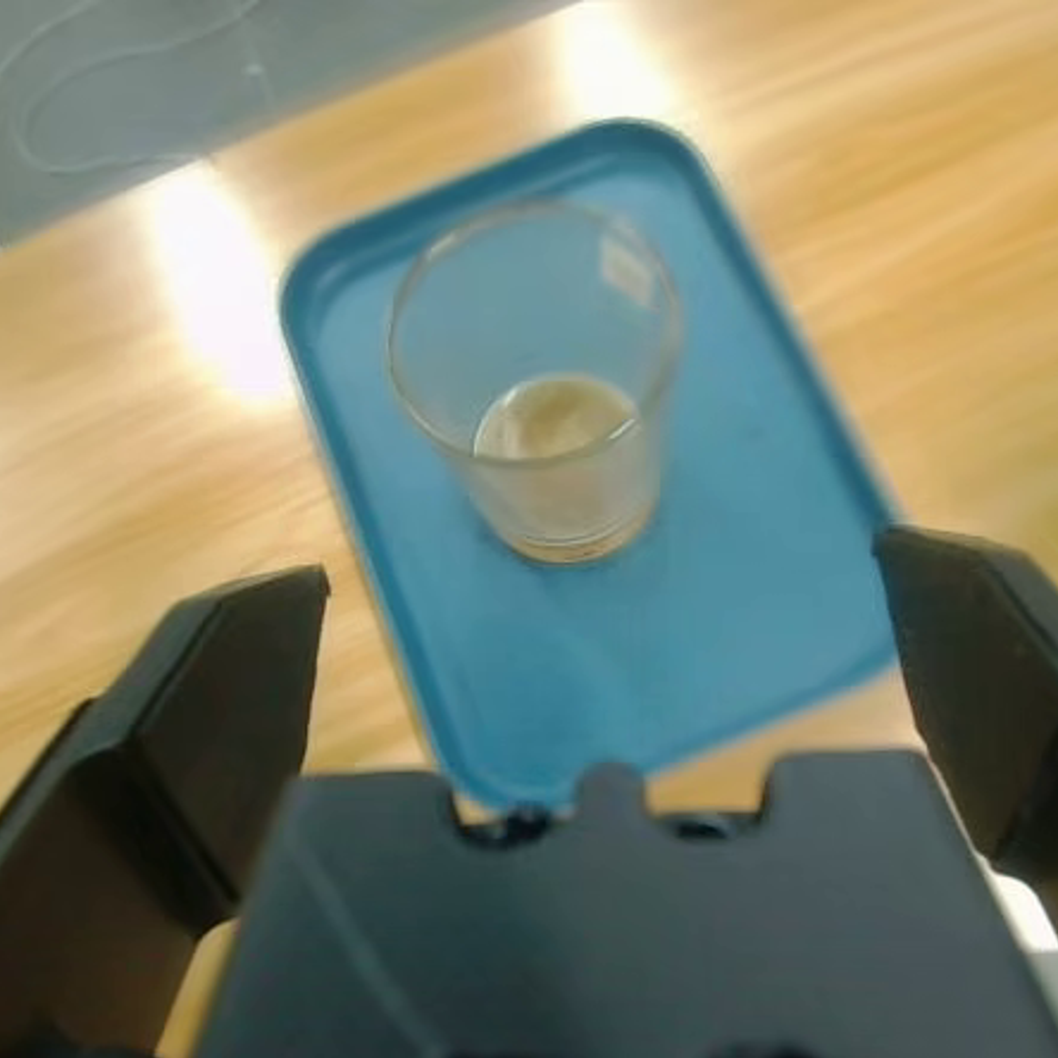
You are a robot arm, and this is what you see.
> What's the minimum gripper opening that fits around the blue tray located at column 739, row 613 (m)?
0.171
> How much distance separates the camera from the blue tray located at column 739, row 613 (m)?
0.237
